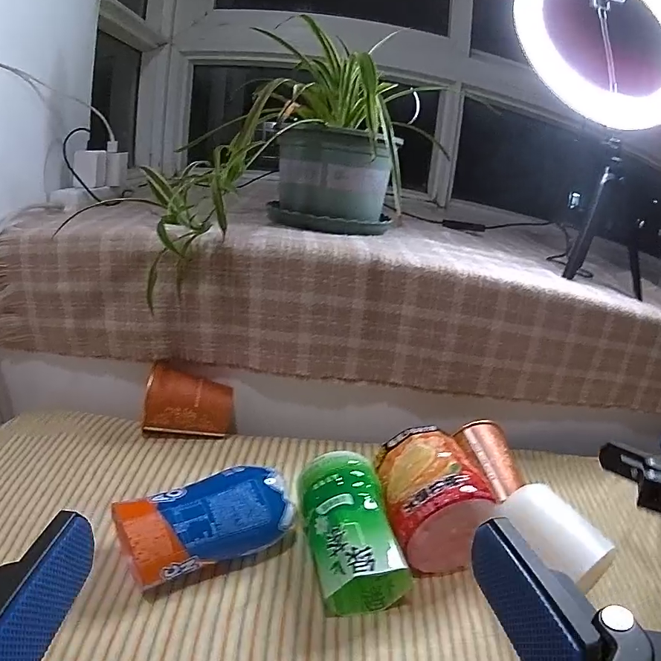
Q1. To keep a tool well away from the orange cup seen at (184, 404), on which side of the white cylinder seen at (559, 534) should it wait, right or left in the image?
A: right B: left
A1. A

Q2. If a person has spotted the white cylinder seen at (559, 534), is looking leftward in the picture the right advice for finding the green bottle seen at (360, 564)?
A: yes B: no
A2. A

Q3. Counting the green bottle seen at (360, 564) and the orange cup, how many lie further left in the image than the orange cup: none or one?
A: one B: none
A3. B

